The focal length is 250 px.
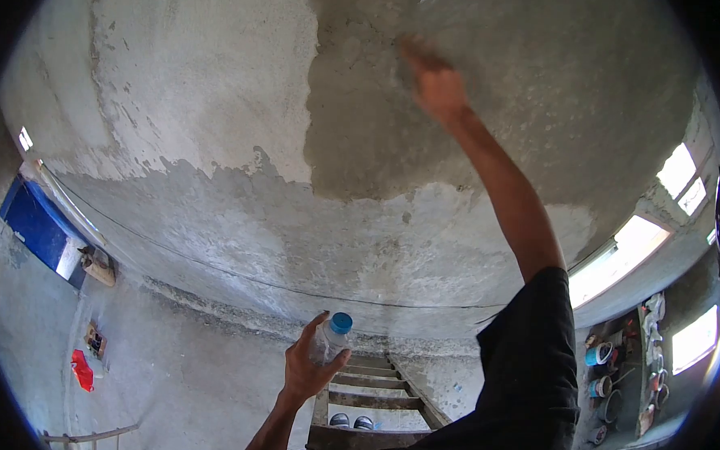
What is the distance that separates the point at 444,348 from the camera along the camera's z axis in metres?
2.173

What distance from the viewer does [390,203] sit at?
668mm

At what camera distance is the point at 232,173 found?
0.621 m

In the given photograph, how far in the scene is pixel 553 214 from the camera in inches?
23.82

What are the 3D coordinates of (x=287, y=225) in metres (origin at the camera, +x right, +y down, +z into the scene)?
(-0.238, 0.001, 0.803)

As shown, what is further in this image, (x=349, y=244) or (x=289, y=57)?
(x=349, y=244)

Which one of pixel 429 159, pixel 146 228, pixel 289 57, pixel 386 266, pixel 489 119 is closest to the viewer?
pixel 289 57

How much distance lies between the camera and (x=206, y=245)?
1.064 metres

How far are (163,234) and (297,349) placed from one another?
4.093ft

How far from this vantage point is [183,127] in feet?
1.597

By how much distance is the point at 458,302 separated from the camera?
1234mm

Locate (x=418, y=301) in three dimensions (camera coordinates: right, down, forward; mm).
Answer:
(310, 406, 1252)

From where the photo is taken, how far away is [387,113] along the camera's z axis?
0.438 meters

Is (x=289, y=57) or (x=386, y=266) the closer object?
(x=289, y=57)

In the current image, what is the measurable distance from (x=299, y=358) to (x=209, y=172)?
574mm

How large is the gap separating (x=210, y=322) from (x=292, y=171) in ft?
7.543

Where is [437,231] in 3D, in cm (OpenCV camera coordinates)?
(24.3, 2.1, 75.6)

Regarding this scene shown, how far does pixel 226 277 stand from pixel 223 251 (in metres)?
0.407

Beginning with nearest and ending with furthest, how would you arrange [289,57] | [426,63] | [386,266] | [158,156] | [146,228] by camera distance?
[426,63]
[289,57]
[158,156]
[386,266]
[146,228]

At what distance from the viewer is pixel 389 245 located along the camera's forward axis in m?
0.838

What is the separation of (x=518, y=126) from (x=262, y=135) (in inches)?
21.93

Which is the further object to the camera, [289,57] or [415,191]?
[415,191]

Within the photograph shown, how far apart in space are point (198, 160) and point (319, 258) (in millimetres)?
583
